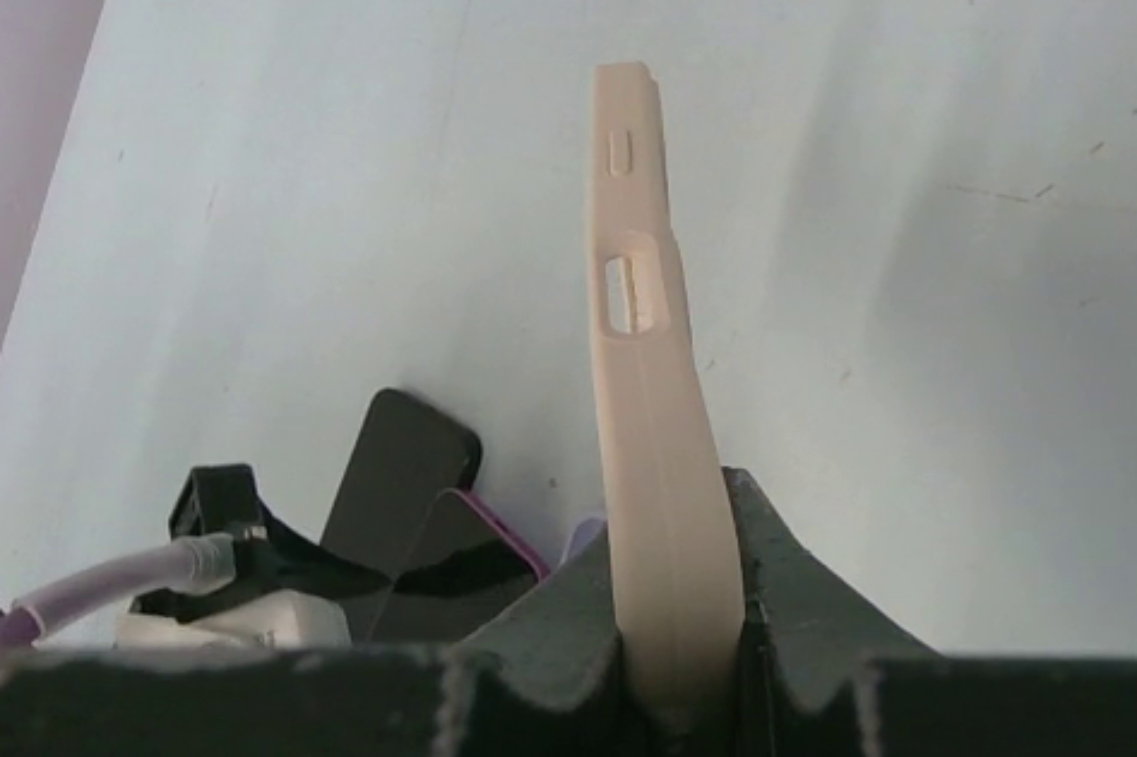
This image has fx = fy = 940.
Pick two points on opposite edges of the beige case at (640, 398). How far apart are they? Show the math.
Actual size: about 1.2 cm
Opposite edges: (596, 403), (701, 392)
Size in pixels = sqrt((701 - 596)^2 + (403 - 392)^2) = 106 px
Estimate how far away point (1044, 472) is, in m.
0.276
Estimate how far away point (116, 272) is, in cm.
63.1
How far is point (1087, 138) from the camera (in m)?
0.284
